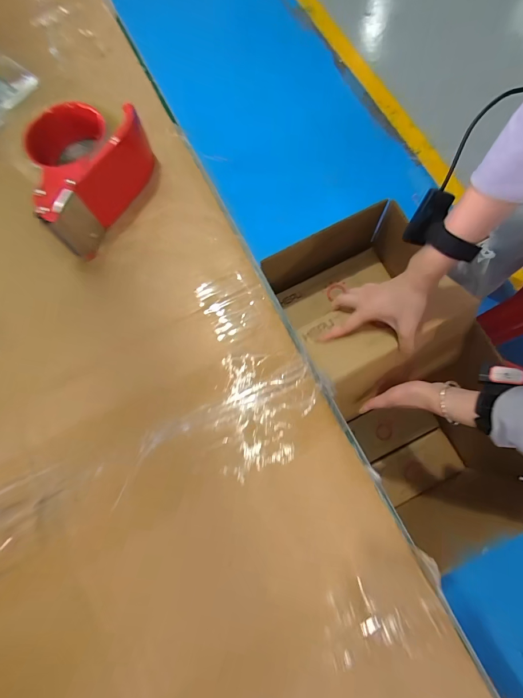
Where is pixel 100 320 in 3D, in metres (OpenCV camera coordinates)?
(-0.156, -0.026, 0.315)

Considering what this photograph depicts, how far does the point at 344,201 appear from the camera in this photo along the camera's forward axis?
1.39 meters

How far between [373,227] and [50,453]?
691mm

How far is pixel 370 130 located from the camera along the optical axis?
128.6 centimetres

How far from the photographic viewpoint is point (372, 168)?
4.320 feet

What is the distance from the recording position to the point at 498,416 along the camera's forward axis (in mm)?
378

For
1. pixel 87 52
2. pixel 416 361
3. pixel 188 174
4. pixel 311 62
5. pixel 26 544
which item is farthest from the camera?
pixel 311 62

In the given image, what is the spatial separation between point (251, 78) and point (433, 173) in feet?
3.10

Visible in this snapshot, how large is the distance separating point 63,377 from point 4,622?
0.662 feet

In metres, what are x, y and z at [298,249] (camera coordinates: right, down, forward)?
(0.072, -0.188, 0.614)

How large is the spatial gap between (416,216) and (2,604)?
58.6 cm

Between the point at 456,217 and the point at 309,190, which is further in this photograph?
the point at 309,190

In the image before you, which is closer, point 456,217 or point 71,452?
point 71,452

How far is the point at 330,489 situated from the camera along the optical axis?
270mm

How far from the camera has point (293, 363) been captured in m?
0.30

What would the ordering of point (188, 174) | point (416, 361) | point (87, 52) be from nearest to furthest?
point (188, 174) → point (87, 52) → point (416, 361)

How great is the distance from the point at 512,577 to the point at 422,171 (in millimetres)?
1397

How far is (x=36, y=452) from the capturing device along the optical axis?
0.28 m

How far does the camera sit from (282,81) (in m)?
1.41

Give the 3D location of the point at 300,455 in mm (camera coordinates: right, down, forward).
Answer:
(35, 95, 280)

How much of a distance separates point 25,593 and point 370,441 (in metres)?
0.73

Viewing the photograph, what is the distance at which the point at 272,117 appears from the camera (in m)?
1.43

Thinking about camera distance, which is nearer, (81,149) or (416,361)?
(81,149)
